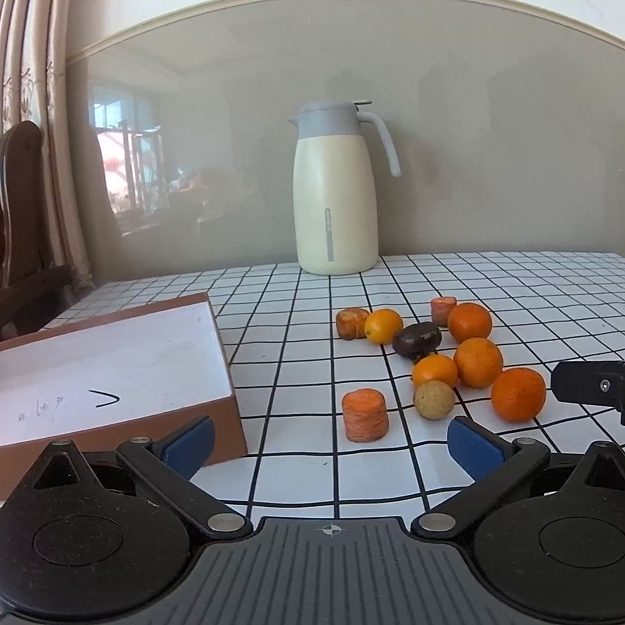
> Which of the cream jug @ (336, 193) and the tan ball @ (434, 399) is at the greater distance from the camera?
The cream jug
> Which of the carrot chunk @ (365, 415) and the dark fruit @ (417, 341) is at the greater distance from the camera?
The dark fruit
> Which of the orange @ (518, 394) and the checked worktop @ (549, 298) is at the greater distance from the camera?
The checked worktop
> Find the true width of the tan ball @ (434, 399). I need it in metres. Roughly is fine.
0.03 m
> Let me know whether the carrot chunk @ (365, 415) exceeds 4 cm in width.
No
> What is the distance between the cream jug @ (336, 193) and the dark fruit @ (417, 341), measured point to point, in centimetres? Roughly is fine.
30 cm
